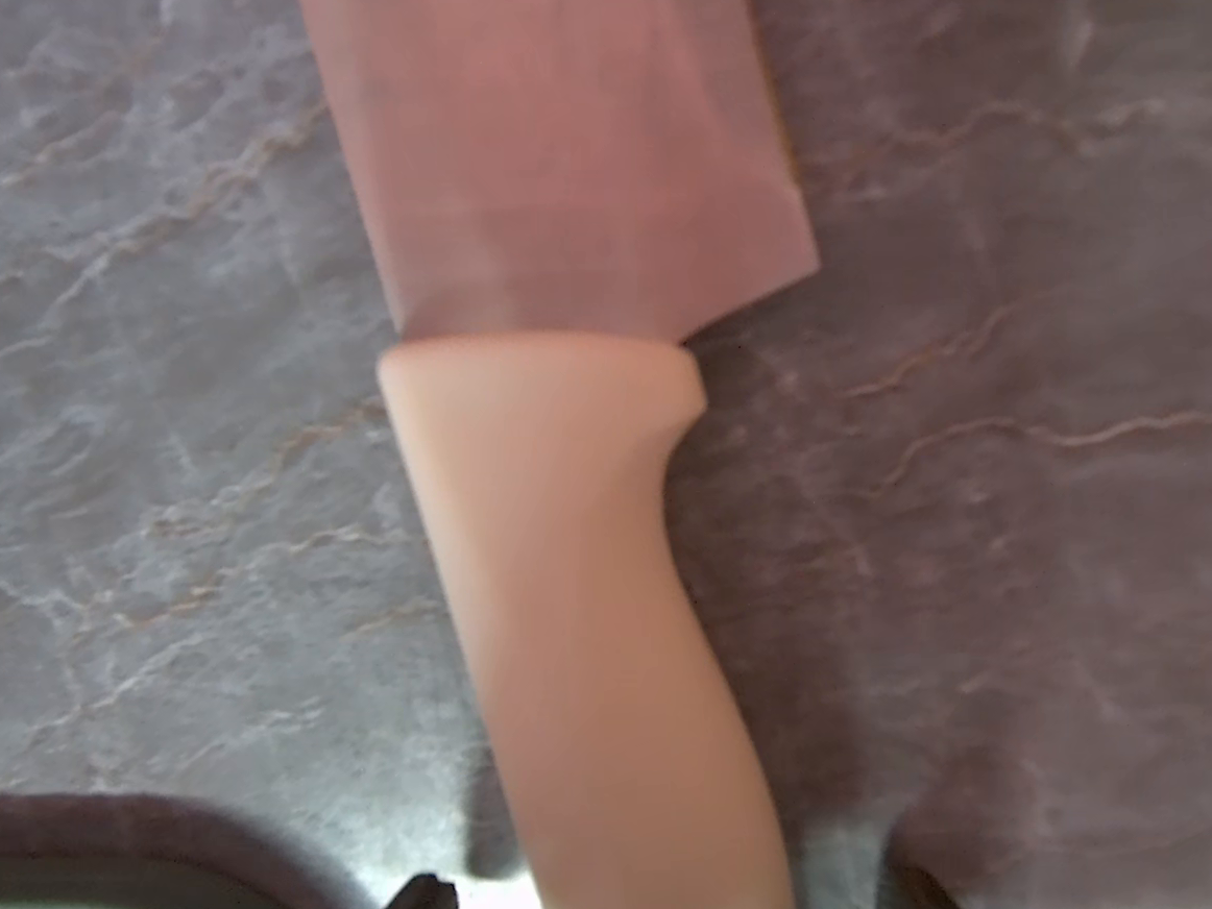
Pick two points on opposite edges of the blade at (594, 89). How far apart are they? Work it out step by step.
Real size ≈ 4.9 cm
Endpoints: (345, 156), (756, 47)
Apparent size = √((756 − 345)² + (156 − 47)²) = 425 px
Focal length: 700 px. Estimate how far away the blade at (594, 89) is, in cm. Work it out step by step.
Distance = focal length × real size ÷ apparent size = 700 × 4.9 ÷ 425 = 8.1 cm
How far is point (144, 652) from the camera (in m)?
0.102
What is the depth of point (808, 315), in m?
0.083
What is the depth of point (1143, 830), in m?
0.091
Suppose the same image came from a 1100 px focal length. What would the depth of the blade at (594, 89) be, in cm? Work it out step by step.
Distance = focal length × real size ÷ apparent size = 1100 × 4.9 ÷ 425 = 12.7 cm
